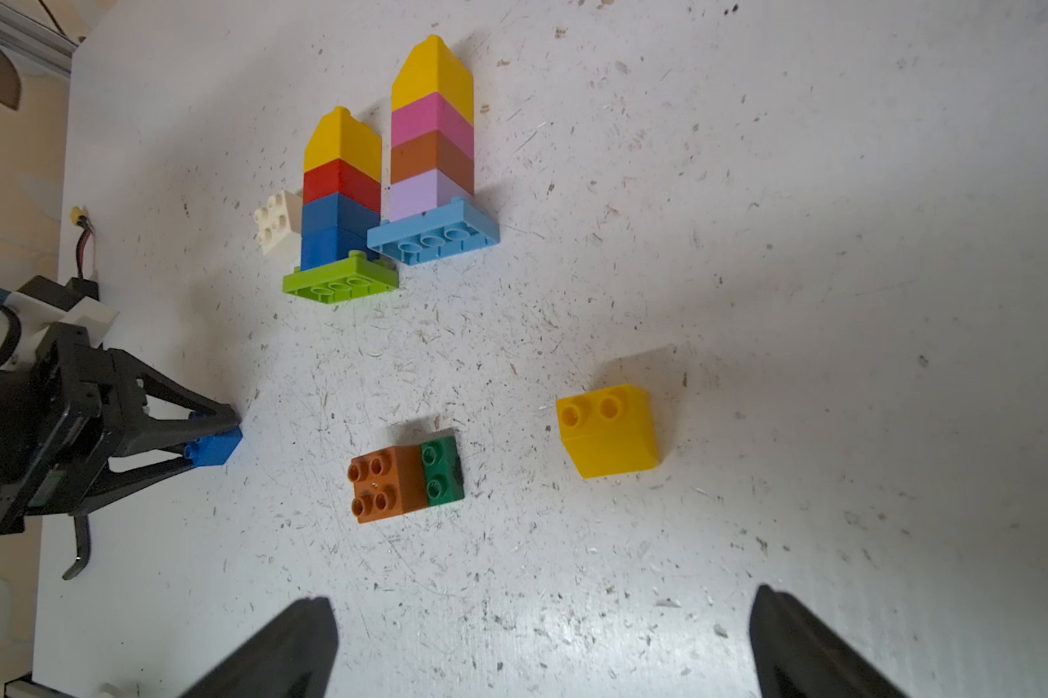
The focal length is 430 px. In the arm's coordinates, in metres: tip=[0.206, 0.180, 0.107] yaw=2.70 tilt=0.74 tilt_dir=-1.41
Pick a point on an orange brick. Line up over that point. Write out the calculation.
Orange brick: at (384, 474)
Going straight down, the gripper lands at: (647, 535)
Offset right in the picture: about -0.122 m
Offset up in the picture: about 0.021 m
Picture right, in the arm's axes = (cos(yaw), sin(yaw)) = (cos(2.70), sin(2.70)) = (-0.904, 0.427)
Picture up, in the arm's axes = (-sin(yaw), cos(yaw)) = (-0.427, -0.904)
Move = offset right * picture right + offset up * picture up = -0.122 * (-0.904, 0.427) + 0.021 * (-0.427, -0.904) = (0.101, -0.071) m
Goal = tip + move = (0.206, 0.180) + (0.101, -0.071) = (0.307, 0.109) m
Distance to move = sqrt(0.101^2 + (-0.071)^2) = 0.123 m
Lined up to begin with (within 0.02 m)? 0.123 >= 0.02, so no
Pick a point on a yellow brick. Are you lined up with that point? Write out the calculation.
Yellow brick: at (604, 417)
Going straight down, the gripper lands at: (647, 535)
Offset right in the picture: about -0.008 m
Offset up in the picture: about 0.046 m
Picture right, in the arm's axes = (cos(yaw), sin(yaw)) = (cos(2.70), sin(2.70)) = (-0.904, 0.427)
Picture up, in the arm's axes = (-sin(yaw), cos(yaw)) = (-0.427, -0.904)
Move = offset right * picture right + offset up * picture up = -0.008 * (-0.904, 0.427) + 0.046 * (-0.427, -0.904) = (-0.012, -0.045) m
Goal = tip + move = (0.206, 0.180) + (-0.012, -0.045) = (0.194, 0.135) m
Distance to move = sqrt((-0.012)^2 + (-0.045)^2) = 0.047 m
Lined up (within 0.02 m)? 0.047 >= 0.02, so no
